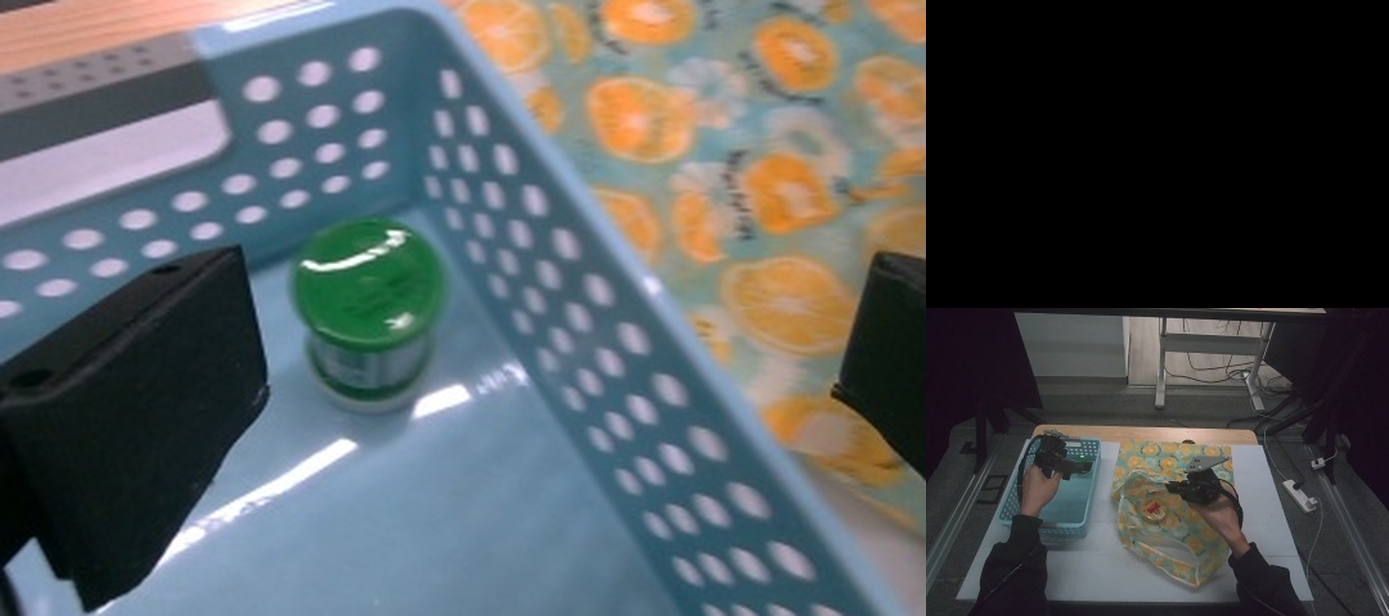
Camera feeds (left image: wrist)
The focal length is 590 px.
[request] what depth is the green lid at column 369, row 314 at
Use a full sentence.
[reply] In this image, the depth of the green lid at column 369, row 314 is roughly 0.151 meters.
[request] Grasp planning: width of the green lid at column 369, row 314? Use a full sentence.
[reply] The green lid at column 369, row 314 measures 0.037 meters across.
